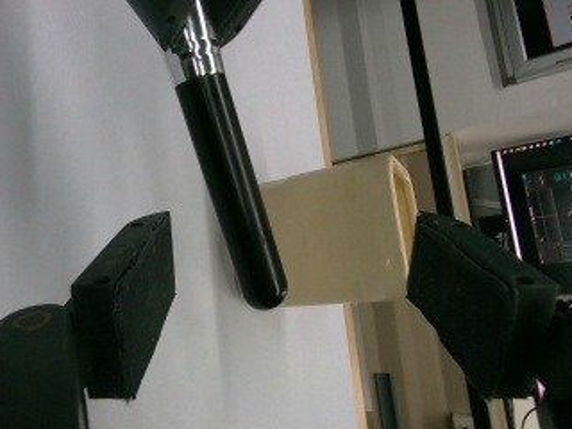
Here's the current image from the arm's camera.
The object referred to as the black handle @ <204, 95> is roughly 7.7 cm long.
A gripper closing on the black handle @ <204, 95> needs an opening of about 1.5 cm.
